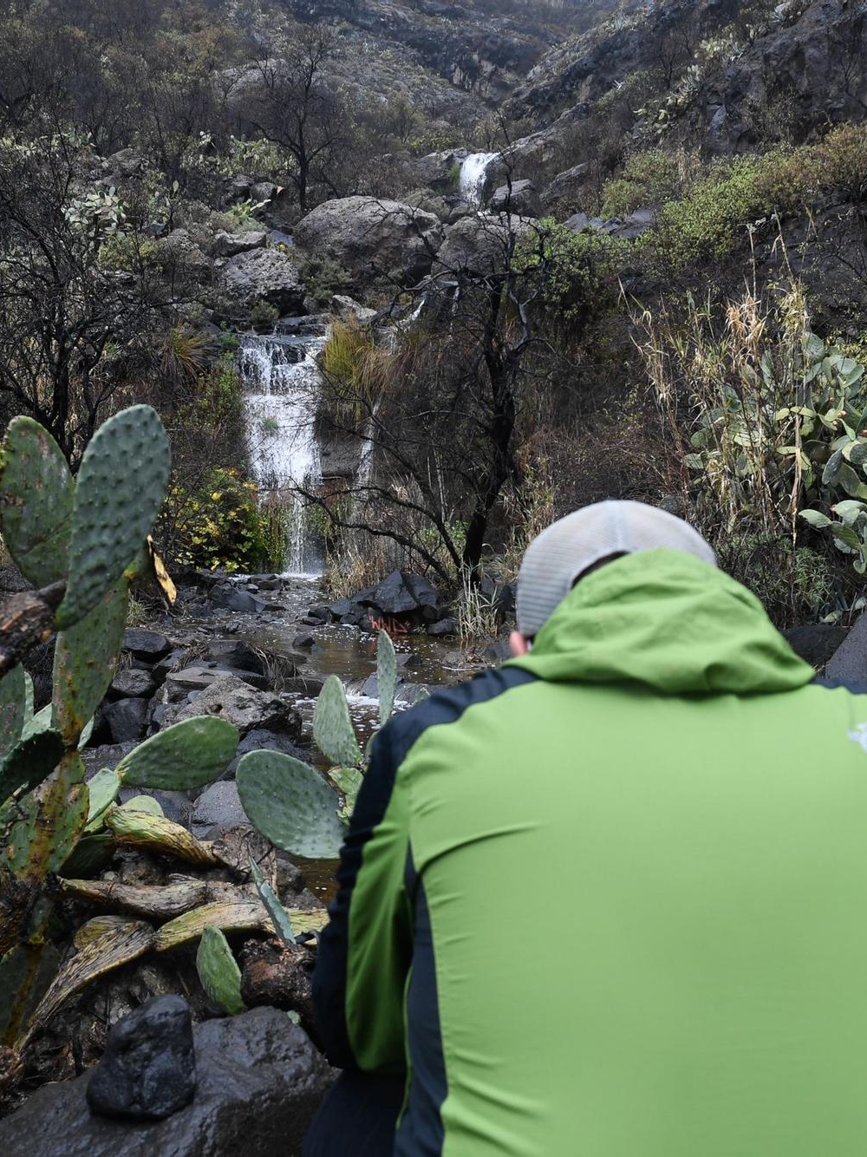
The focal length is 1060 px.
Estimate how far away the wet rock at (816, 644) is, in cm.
643.0
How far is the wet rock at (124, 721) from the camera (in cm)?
613.3
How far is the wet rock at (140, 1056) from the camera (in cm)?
191.7
